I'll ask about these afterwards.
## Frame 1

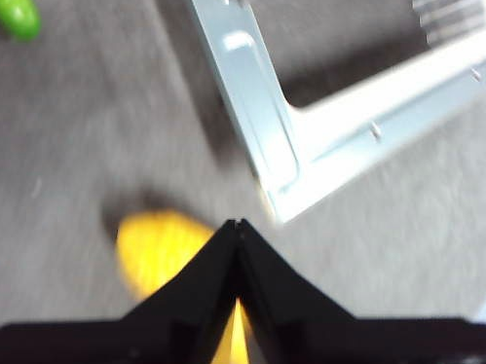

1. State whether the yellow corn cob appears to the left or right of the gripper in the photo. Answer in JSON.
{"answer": "left"}
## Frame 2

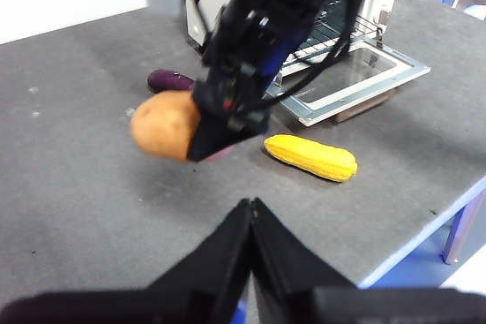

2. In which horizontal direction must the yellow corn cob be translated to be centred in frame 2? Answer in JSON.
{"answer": "left"}
